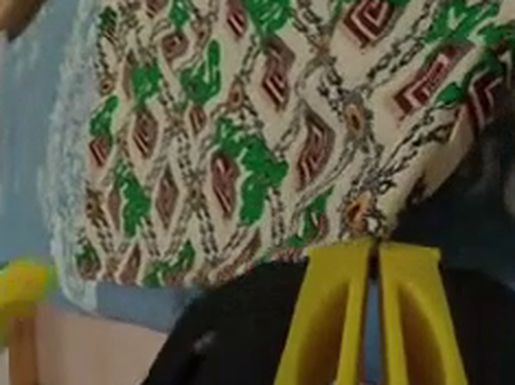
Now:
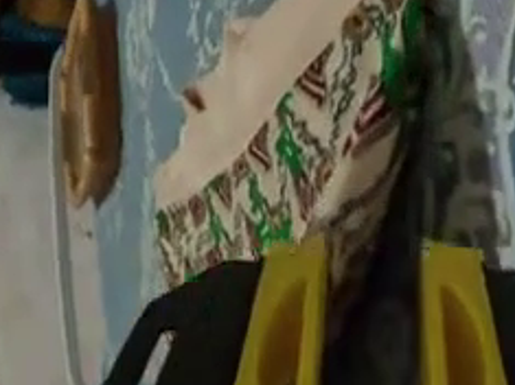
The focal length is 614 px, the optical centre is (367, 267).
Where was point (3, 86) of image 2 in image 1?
out of view
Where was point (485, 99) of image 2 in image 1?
out of view
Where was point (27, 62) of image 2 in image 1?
out of view
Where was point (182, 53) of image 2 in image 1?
out of view
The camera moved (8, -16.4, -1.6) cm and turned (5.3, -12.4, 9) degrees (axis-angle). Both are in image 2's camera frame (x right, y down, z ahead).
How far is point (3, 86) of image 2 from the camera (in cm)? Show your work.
Same point in image 1: out of view, so can't triangulate
Depth by eye ≈ 394.1 cm
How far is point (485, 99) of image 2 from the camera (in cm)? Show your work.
Same point in image 1: out of view, so can't triangulate
Depth by eye ≈ 32.2 cm
